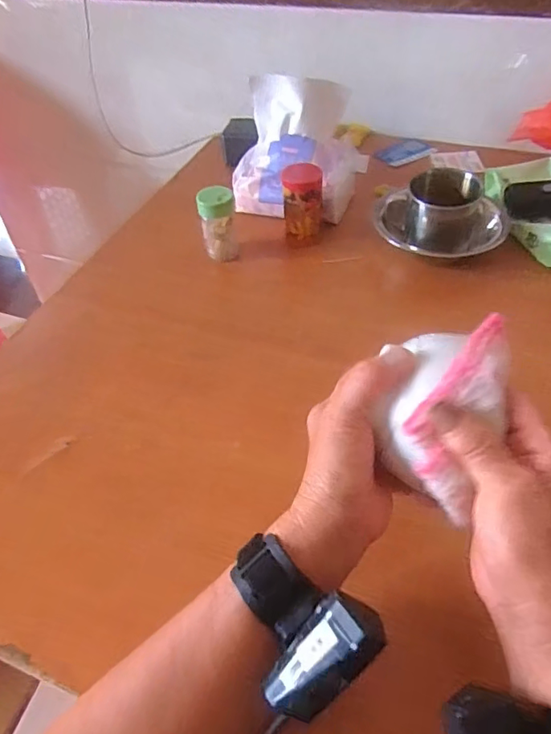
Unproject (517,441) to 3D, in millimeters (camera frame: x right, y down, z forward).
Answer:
(135, 42, 294)

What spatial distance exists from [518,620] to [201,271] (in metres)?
0.490

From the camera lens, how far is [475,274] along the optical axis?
2.075ft

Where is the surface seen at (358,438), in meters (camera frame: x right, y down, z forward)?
(0.051, 0.044, 0.324)

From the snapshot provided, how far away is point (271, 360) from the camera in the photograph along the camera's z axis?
53.8 cm

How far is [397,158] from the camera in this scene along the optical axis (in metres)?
0.807

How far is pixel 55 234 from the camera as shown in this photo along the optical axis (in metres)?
1.655

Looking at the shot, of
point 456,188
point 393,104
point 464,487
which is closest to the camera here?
point 464,487

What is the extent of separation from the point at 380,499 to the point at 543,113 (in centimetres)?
56.9

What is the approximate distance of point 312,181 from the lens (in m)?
0.613

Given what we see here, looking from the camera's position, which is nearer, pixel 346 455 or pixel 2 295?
pixel 346 455

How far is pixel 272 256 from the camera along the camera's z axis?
64.7cm

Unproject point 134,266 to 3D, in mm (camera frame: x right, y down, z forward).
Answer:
(-173, -124, 645)

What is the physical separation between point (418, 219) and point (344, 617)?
47.3 centimetres

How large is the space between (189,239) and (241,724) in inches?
21.25

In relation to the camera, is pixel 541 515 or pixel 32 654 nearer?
pixel 541 515

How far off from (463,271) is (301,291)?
202mm

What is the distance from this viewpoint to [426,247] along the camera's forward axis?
63.9 cm

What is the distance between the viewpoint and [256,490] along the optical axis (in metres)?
0.454

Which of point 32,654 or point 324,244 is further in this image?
point 324,244

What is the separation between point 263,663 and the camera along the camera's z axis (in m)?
0.291

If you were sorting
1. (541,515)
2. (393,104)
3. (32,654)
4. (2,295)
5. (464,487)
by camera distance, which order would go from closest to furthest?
(541,515) → (464,487) → (32,654) → (393,104) → (2,295)

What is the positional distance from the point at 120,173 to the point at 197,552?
1.571m
